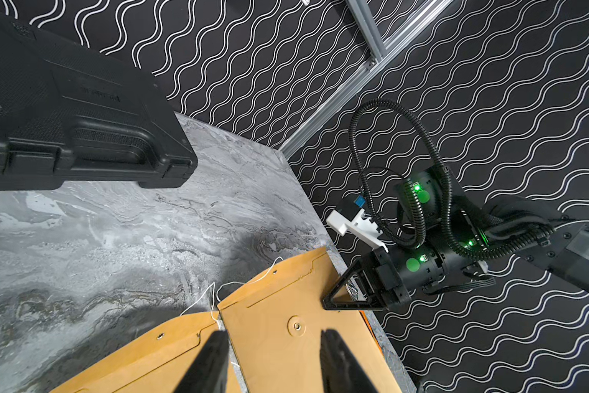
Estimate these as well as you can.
From fingertips to the black plastic tool case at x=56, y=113, what's the distance? Answer in cm. Return JSON.
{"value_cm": 29.2}
